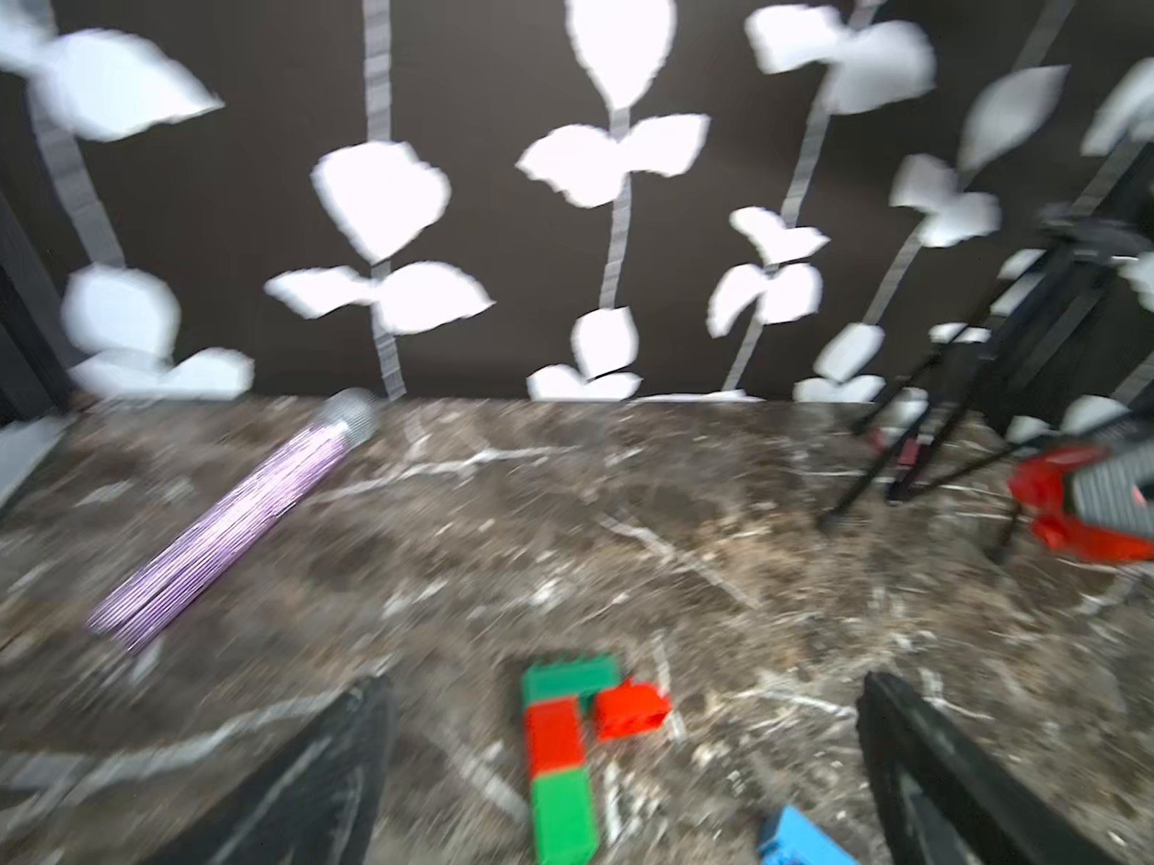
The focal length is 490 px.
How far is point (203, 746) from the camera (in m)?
0.290
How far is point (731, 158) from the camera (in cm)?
49.7
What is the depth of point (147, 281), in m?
0.444
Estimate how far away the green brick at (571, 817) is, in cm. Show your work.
Real size ≈ 3.4 cm
Opposite edges: (533, 823), (594, 814)
Apparent size = √((594 − 533)² + (823 − 814)²) = 62 px
Depth = focal length × real size ÷ apparent size = 490 × 3.4 ÷ 62 = 26.9 cm
